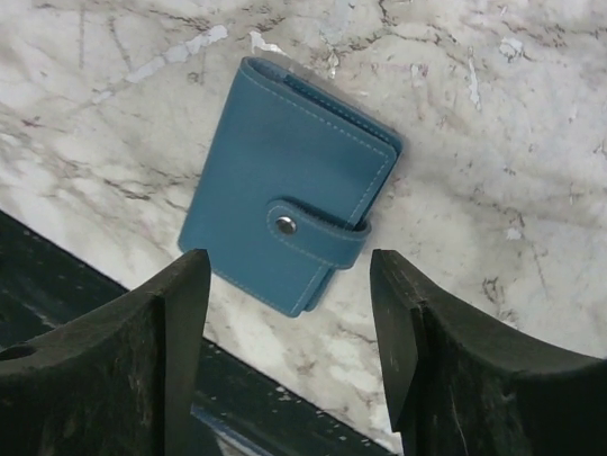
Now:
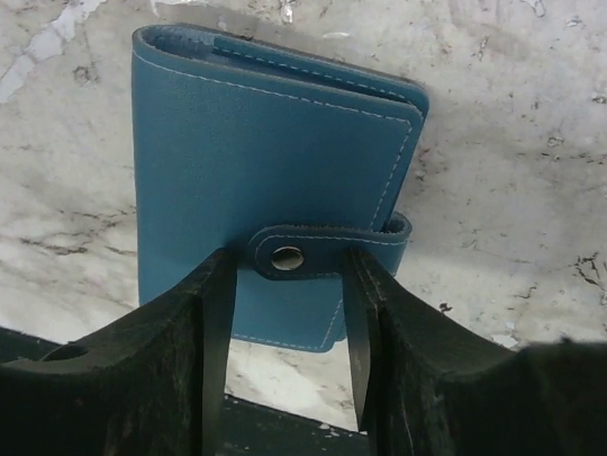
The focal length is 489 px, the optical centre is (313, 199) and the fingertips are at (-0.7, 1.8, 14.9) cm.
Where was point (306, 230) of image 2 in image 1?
[309, 211]
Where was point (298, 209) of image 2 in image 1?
[307, 196]
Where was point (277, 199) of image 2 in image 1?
[295, 185]
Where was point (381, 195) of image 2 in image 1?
[359, 201]
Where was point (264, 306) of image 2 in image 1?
[263, 262]
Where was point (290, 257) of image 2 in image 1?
[287, 225]
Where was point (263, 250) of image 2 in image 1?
[272, 215]
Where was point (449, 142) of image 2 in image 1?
[413, 176]
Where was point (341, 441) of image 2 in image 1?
[290, 406]
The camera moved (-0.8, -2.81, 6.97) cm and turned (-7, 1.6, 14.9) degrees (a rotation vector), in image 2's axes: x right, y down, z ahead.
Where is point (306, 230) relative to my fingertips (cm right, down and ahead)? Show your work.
Match in image 1: (309, 211)
Lens distortion: small
With the camera's turn undone = (309, 211) rotated by (7, -1.6, -14.9) degrees = (291, 154)
Shift in y = 154 - 230 = -76 px
Pixels from centre = 154 - 199 = -45 px
Depth = (focal length × move down - pixels from centre × move ahead) / shift = (489 × (-2.81) - (-45) × 6.97) / (-76) = (-1374.09 - (-313.65)) / (-76) = -1060.44 / (-76) = 14.0 cm
Right of the camera = (x - centre x) × depth / focal length = (306 - 313) × 14.0 / 489 = -0.2 cm
Down from the camera = (y - centre y) × depth / focal length = (230 - 199) × 14.0 / 489 = 0.9 cm
From the fingertips = (right, down, depth) - fingertips = (-0.2, 0.9, 14.0) - (-0.7, 1.8, 14.9) = (0.5, -0.9, -0.9) cm
Would the fingertips close on that exact spot? maybe
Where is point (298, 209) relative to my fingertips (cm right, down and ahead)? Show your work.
Match in image 1: (307, 196)
Lens distortion: small
With the camera's turn undone = (307, 196) rotated by (7, -1.6, -14.9) degrees = (285, 140)
Shift in y = 140 - 209 = -69 px
Pixels from centre = 140 - 199 = -59 px
Depth = (focal length × move down - pixels from centre × move ahead) / shift = (489 × (-2.81) - (-59) × 6.97) / (-69) = (-1374.09 - (-411.23)) / (-69) = -962.86 / (-69) = 14.0 cm
Right of the camera = (x - centre x) × depth / focal length = (298 - 313) × 14.0 / 489 = -0.4 cm
Down from the camera = (y - centre y) × depth / focal length = (209 - 199) × 14.0 / 489 = 0.3 cm
From the fingertips = (right, down, depth) - fingertips = (-0.4, 0.3, 14.0) - (-0.7, 1.8, 14.9) = (0.3, -1.5, -0.9) cm
Would the fingertips close on that exact spot? maybe
